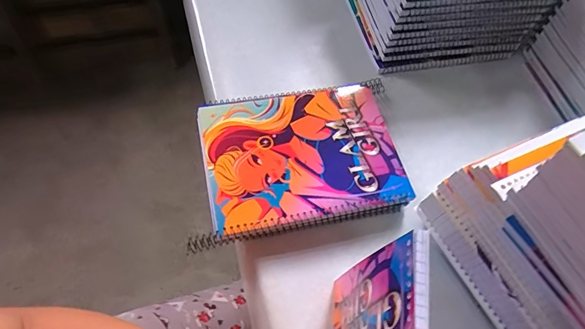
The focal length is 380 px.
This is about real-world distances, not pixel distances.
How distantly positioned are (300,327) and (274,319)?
0.080 feet

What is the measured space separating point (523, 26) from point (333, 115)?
0.285m

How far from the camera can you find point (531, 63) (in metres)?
0.510

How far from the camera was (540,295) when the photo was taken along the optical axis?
11.46 inches

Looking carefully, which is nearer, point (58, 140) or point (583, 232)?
point (583, 232)

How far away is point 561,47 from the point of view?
1.579 feet

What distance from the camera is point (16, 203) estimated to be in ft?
4.026

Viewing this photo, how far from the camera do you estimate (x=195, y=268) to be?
1.149 m

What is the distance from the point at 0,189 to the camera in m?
1.228

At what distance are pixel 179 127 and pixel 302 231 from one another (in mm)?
1112

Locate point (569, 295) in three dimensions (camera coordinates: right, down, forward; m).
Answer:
(0.182, 0.086, 0.250)

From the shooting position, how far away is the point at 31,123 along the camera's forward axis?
4.264 feet

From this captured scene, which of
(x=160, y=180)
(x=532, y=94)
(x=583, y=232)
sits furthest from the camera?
(x=160, y=180)

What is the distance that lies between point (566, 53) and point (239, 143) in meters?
0.420

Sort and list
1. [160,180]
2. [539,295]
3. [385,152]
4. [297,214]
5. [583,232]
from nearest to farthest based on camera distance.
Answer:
[583,232] → [539,295] → [297,214] → [385,152] → [160,180]

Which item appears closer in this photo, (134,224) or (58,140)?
(134,224)

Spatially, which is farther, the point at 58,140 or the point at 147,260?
the point at 58,140

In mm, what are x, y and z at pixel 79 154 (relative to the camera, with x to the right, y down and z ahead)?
(-709, -34, 1270)

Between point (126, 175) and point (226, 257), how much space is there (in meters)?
0.451

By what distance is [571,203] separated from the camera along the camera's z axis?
0.745 feet

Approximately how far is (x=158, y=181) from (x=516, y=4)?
44.21 inches

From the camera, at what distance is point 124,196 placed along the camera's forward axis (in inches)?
45.99

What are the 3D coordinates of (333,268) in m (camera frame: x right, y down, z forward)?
(0.039, 0.098, 0.359)
